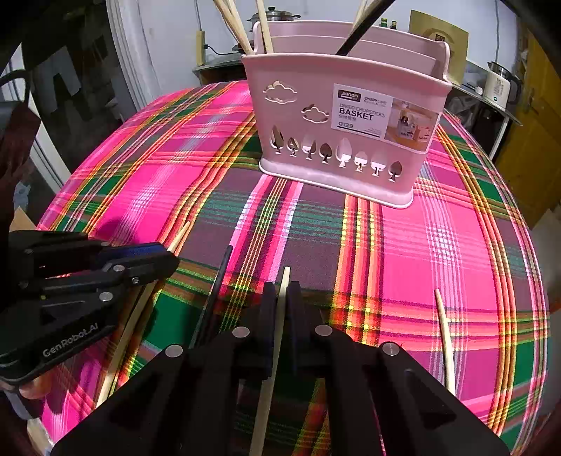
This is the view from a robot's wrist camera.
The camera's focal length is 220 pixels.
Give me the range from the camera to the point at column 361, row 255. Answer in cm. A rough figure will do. 14 cm
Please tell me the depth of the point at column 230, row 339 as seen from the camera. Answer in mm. 73 mm
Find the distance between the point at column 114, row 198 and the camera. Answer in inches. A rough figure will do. 8 in
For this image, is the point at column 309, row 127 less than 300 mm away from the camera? yes
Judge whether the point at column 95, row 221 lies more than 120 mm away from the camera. yes
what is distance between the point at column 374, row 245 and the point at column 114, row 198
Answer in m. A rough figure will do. 0.28 m
